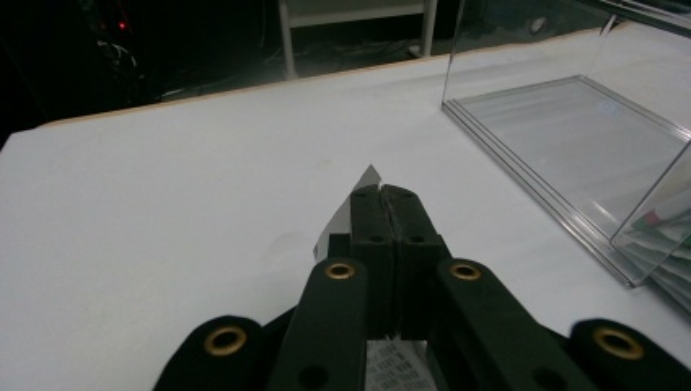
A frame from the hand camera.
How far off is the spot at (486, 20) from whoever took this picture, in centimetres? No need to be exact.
24

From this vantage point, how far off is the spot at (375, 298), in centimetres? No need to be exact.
8

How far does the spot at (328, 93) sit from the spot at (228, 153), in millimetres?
111

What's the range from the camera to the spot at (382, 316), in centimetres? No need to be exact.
8

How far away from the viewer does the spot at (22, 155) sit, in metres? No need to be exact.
0.26

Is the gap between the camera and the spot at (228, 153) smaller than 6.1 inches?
no

